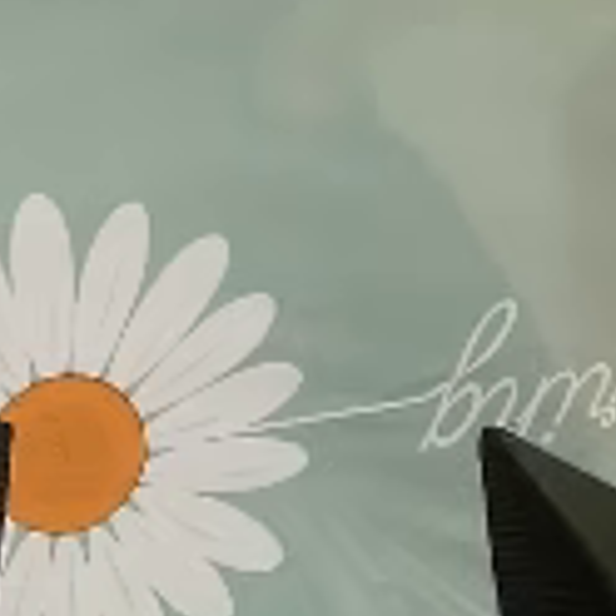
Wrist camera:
**Question:** Are the camera and the spot at pixel (x=424, y=330) separated by more than 60 cm? Reply YES or NO.
**Answer:** NO

**Question:** Checking: how far is the spot at pixel (x=181, y=171) from my camera right now in cm?
**Answer:** 27.4

**Question:** Depth to the spot at pixel (x=613, y=116), please. Answer in cm.
**Answer:** 32.1

